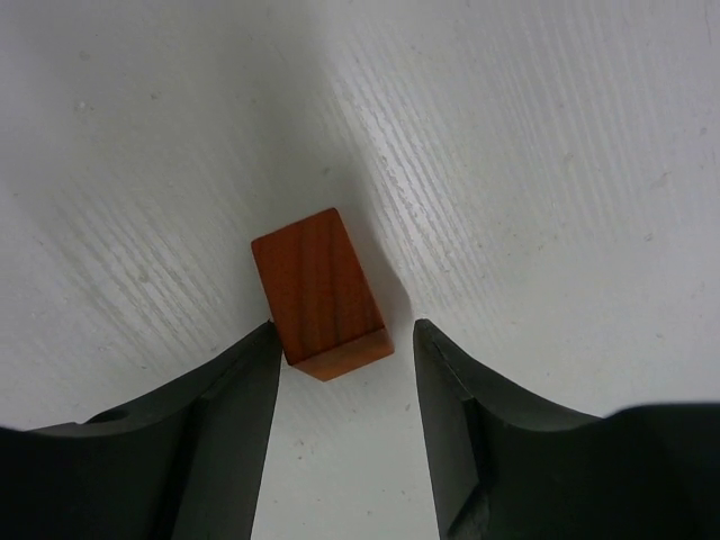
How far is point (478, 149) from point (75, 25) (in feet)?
0.38

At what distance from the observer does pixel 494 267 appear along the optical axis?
0.510 ft

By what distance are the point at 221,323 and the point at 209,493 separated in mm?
75

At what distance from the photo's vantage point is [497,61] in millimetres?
130

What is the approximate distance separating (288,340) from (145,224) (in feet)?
0.18

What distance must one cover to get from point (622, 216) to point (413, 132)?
0.272 feet

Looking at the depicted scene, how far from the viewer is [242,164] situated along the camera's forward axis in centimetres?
13.0

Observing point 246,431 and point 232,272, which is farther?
point 232,272

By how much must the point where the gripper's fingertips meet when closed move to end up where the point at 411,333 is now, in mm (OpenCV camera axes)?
(23, 3, 12)

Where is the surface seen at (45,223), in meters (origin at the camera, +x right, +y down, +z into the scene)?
(-0.092, -0.014, 0.128)

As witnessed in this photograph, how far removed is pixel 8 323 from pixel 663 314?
23.3cm

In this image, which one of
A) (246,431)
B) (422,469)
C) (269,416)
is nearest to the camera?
(246,431)

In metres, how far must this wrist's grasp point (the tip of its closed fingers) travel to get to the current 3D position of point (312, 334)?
0.02

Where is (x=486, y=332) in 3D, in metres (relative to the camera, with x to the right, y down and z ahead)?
(0.046, 0.022, 0.166)

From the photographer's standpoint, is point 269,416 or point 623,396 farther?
point 623,396

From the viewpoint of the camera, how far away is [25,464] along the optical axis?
1.63 inches

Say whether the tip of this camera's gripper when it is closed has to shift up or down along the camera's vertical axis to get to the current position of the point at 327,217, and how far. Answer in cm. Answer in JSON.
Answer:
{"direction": "up", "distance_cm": 3.6}

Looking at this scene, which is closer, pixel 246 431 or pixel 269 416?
pixel 246 431

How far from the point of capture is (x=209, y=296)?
5.65 inches

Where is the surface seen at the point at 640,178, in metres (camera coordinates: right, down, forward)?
(0.096, -0.033, 0.151)

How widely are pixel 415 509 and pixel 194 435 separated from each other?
0.15 metres

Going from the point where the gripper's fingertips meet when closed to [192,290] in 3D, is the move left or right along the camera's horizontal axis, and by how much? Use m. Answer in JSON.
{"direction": "left", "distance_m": 0.049}

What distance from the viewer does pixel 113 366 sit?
14.8cm

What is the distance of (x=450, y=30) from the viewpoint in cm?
12.5

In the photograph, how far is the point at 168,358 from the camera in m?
0.15

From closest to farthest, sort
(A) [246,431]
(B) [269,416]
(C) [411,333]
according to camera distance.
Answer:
(A) [246,431] < (B) [269,416] < (C) [411,333]

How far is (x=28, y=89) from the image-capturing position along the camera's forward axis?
0.12 metres
